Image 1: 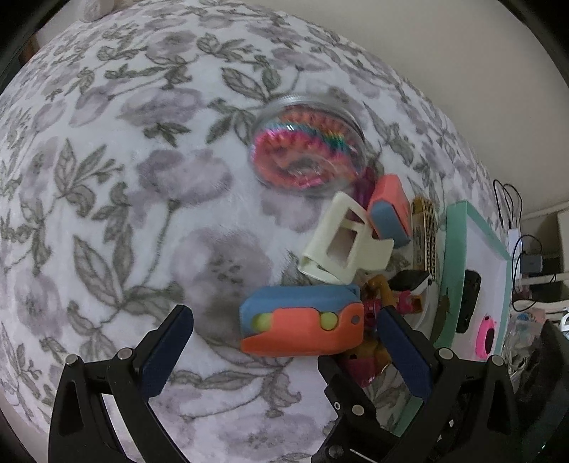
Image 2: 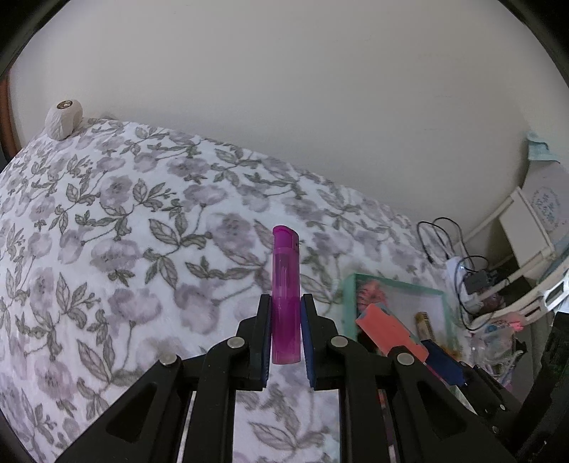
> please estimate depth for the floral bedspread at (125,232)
Roughly 0.244m
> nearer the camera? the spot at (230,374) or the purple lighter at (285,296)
The spot at (230,374)
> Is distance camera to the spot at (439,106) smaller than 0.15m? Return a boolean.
False
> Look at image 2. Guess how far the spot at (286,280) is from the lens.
Roughly 0.123m
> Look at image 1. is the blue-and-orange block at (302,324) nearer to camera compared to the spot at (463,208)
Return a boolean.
True
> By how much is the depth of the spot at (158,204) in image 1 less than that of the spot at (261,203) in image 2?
0.213m
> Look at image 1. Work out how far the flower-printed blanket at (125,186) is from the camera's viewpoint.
Roughly 0.120m
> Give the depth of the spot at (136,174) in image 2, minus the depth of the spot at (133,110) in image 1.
0.172m
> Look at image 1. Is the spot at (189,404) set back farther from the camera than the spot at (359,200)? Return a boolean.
False
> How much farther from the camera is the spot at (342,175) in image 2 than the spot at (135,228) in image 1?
0.341m
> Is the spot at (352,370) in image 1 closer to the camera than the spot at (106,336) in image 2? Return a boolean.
True
